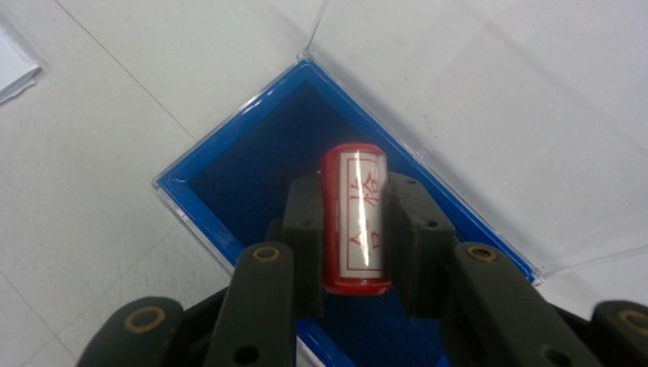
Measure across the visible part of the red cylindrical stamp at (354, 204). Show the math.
Actual size ≈ 4.1 cm
Edges: (354, 144), (356, 294)
Size in the image = √((356 - 354)² + (294 - 144)²) = 150 px
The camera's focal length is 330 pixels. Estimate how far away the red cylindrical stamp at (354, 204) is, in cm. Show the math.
Distance from the camera = focal length · actual size / size in the image = 330 · 4.1 / 150 = 9.0 cm
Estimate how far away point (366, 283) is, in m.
0.086
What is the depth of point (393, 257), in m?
0.086
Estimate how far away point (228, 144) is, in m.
0.135
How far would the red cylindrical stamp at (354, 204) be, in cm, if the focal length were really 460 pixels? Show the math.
Distance from the camera = focal length · actual size / size in the image = 460 · 4.1 / 150 = 12.6 cm
